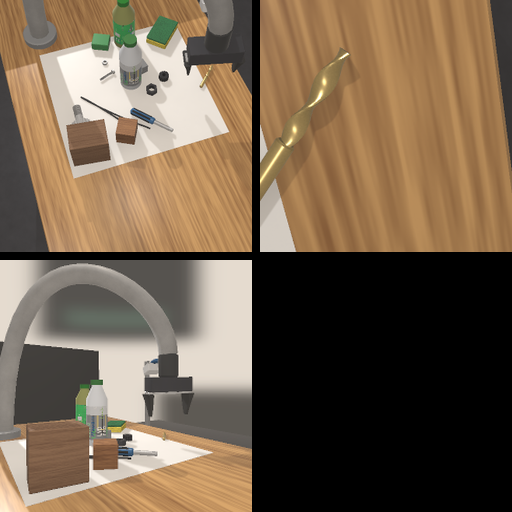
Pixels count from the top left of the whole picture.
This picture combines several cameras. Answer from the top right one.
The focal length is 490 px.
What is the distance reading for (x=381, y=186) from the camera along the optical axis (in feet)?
0.67

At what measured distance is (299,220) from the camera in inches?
7.91

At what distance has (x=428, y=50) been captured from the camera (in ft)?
0.63

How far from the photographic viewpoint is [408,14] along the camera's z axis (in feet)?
0.61

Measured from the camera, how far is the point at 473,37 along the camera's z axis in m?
0.19

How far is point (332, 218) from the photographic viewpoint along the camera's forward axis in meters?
0.20

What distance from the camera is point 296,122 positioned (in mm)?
182
